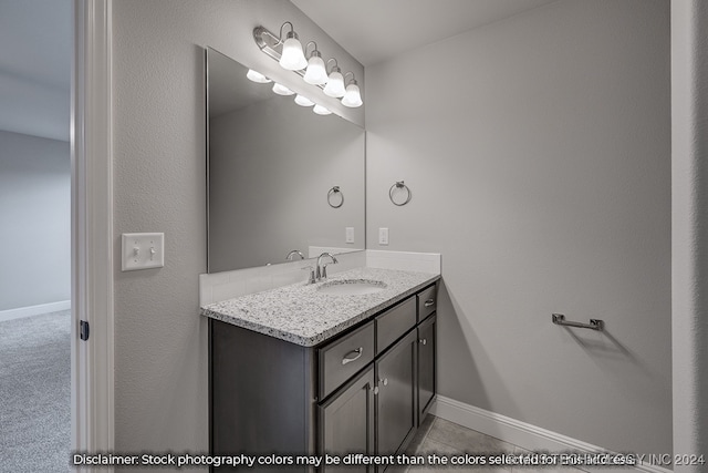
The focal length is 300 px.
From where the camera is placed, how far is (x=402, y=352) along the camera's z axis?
1478 mm

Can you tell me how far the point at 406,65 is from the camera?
2043 mm

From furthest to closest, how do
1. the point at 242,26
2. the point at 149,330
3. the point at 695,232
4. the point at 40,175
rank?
the point at 40,175
the point at 242,26
the point at 149,330
the point at 695,232

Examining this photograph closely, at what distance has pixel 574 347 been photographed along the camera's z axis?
1.56 meters

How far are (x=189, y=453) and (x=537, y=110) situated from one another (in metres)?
2.32

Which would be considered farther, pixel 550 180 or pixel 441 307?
pixel 441 307

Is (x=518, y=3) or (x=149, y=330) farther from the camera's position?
(x=518, y=3)

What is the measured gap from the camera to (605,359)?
149 cm

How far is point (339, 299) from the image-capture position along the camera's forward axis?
134 centimetres

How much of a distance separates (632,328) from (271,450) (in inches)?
67.7

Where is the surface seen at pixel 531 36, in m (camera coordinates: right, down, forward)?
(0.99, -1.11, 1.64)

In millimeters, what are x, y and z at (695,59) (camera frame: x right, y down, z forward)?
(583, -303, 504)

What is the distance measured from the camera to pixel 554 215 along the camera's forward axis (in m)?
1.60

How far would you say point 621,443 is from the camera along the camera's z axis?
4.84ft

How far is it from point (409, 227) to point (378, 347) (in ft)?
3.27

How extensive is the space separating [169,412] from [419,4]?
2249 millimetres

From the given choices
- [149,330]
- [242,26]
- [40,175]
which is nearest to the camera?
[149,330]

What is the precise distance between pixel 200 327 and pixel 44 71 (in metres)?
2.71

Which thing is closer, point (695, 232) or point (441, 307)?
point (695, 232)

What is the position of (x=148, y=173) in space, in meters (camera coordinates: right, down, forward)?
(-0.72, -0.22, 1.04)

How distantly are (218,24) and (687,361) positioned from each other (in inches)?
69.6

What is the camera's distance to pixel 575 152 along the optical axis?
5.07 feet

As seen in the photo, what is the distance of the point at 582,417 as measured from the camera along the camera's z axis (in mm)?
1551
